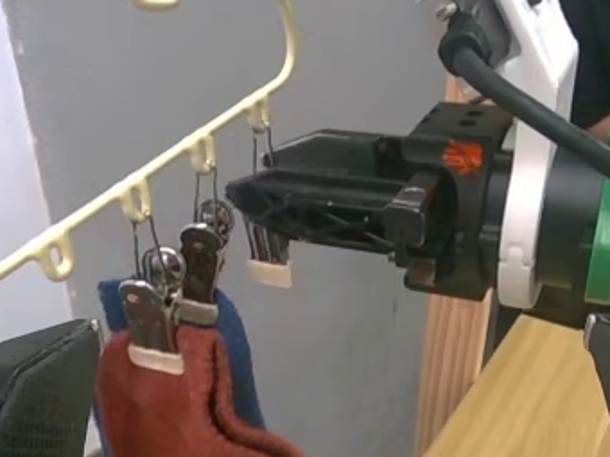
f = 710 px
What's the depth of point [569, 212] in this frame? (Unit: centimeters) The depth is 20.2 cm.
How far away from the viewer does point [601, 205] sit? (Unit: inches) It's 7.7 in away.
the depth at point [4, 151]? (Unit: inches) It's about 37.7 in away.
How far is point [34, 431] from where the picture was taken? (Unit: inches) The depth is 2.9 in.
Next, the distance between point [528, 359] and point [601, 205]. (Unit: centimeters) About 36.8 cm, straight-line.
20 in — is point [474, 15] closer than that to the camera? Yep
